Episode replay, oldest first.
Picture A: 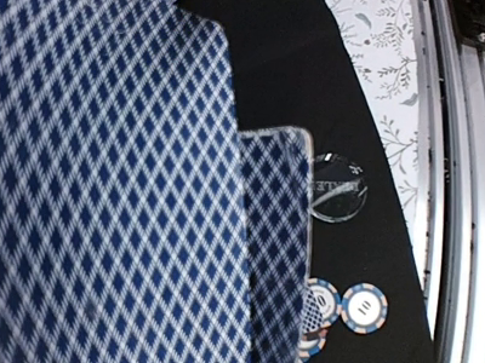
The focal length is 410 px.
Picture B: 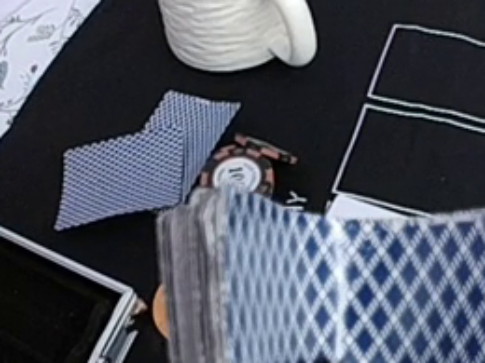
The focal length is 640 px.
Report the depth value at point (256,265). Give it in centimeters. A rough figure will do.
Approximately 7 cm.

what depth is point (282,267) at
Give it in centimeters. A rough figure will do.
Approximately 7 cm.

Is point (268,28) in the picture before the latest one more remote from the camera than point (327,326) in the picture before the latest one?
Yes.

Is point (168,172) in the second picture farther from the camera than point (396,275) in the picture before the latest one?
Yes.

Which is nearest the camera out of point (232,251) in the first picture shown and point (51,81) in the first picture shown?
Point (51,81) in the first picture shown.

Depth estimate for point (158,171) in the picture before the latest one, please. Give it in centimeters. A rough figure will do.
Approximately 6 cm.

